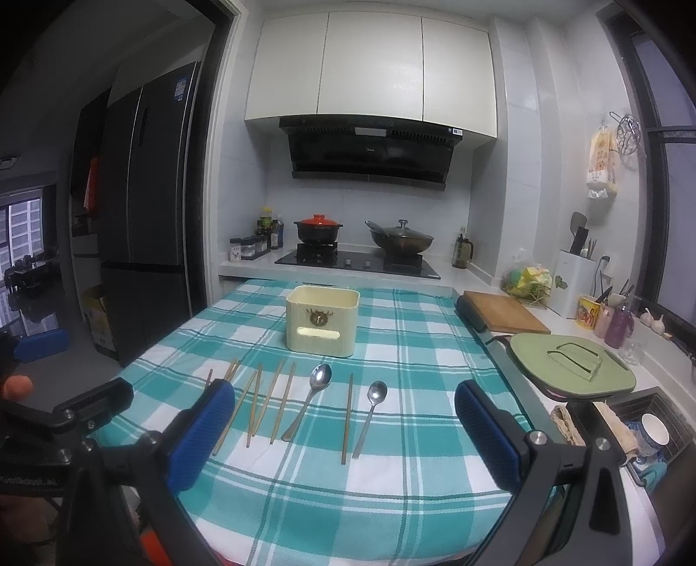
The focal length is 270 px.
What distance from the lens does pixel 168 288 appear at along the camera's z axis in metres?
1.12

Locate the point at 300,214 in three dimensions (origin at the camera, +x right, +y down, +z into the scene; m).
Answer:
(-0.264, -0.531, 1.581)

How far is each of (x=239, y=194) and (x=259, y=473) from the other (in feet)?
4.14

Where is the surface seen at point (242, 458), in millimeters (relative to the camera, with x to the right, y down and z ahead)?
(-144, 226, 316)

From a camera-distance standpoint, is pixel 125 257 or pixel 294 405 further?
pixel 125 257

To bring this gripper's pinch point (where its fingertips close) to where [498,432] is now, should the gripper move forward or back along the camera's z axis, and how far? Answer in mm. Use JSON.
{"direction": "back", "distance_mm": 56}

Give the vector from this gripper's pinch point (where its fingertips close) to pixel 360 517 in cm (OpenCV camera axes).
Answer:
(2.0, 22.6, 11.8)

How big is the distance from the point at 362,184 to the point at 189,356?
1.33 metres

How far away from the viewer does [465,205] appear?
1431 mm

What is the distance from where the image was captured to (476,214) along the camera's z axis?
130.6 centimetres

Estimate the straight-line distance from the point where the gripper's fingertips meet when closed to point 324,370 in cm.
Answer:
40.5

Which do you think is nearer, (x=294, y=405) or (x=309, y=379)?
(x=294, y=405)

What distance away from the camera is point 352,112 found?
1.01 metres

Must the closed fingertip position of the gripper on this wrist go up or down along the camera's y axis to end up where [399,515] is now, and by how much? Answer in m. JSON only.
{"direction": "down", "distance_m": 0.229}

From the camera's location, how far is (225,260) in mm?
1176

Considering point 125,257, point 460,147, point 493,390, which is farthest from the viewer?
point 460,147

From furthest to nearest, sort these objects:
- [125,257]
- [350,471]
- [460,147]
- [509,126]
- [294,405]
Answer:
[460,147], [125,257], [509,126], [294,405], [350,471]

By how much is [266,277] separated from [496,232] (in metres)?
1.06

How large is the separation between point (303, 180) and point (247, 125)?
1.653 feet

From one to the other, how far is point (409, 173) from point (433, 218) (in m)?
0.32

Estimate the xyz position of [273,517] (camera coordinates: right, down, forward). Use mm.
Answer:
(-84, 263, 237)

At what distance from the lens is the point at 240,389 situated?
0.47m

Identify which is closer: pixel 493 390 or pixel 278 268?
pixel 493 390

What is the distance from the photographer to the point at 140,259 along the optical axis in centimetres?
111.2

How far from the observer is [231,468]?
0.963 ft

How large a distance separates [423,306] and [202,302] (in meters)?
0.96

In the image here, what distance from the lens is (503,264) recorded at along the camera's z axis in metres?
1.05
